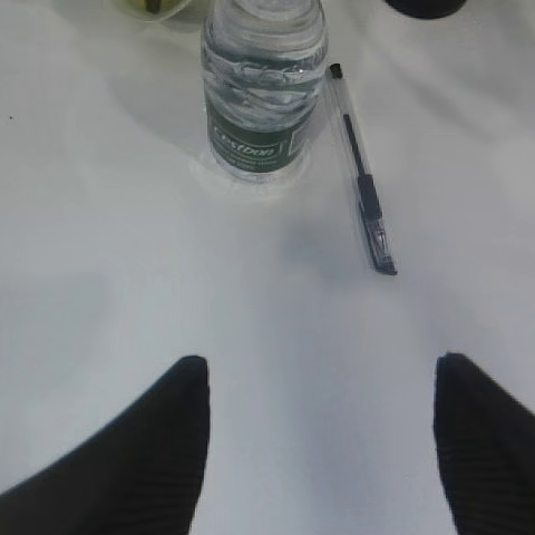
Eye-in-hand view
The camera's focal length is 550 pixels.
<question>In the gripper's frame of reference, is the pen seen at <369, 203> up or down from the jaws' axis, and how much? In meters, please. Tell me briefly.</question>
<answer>Move 0.026 metres down.</answer>
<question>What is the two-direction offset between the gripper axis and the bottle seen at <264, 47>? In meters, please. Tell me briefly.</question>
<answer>Shift 0.024 metres to the left and 0.069 metres up.</answer>
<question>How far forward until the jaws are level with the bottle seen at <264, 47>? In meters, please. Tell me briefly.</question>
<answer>Around 0.147 metres forward.</answer>
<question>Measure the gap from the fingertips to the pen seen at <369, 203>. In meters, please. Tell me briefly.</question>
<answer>0.243 metres, roughly.</answer>
